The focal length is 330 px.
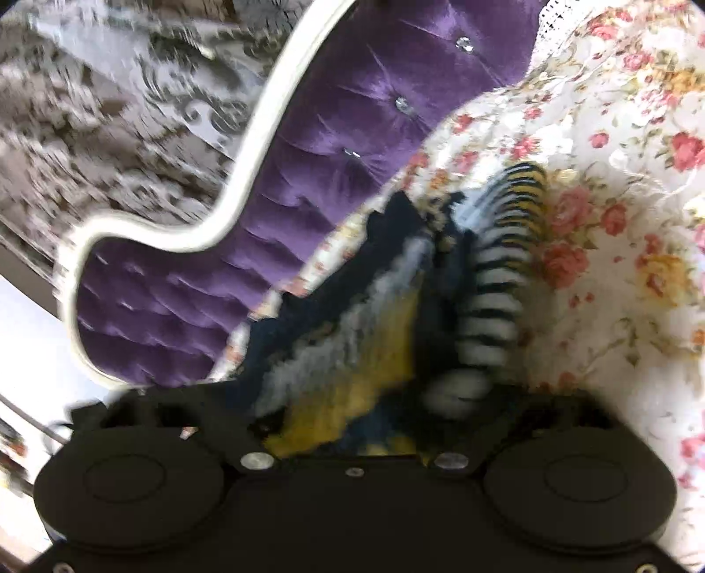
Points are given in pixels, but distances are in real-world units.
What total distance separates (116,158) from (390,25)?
0.519 meters

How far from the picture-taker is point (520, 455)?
0.176 feet

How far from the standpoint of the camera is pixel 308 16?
10.19 inches

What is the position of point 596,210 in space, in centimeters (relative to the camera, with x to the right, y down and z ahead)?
(10.3, -3.4, 11.1)

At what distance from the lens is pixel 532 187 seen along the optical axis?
136mm

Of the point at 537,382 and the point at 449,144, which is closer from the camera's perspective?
the point at 537,382

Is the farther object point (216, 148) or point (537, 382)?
point (216, 148)

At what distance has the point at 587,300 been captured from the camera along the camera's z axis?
0.101 meters

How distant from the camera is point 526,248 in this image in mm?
116

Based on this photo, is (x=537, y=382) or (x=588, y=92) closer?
(x=537, y=382)

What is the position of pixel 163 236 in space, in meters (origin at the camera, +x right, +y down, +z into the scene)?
(-0.387, -0.105, 0.568)

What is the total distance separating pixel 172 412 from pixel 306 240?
15.86 inches

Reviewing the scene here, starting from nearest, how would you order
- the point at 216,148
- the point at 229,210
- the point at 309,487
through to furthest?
1. the point at 309,487
2. the point at 216,148
3. the point at 229,210

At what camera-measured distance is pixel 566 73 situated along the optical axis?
0.160m

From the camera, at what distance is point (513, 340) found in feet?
0.406

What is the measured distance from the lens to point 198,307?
2.023 ft

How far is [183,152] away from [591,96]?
0.519 metres

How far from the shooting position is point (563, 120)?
0.487 ft

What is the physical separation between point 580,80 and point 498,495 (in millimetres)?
233

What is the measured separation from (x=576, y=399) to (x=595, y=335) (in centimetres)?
3.2

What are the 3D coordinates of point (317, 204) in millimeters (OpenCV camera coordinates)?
(-51, -108, 407)

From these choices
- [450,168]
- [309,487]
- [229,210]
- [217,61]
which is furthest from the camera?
[229,210]

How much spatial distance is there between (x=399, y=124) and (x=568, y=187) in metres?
0.220
